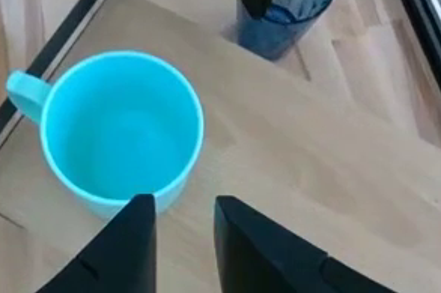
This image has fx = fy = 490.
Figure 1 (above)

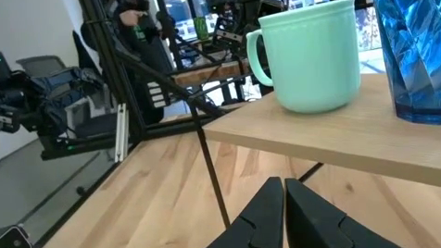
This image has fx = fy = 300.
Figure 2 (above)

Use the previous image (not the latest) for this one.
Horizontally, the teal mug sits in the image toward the left.
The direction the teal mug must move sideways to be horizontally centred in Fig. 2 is left.
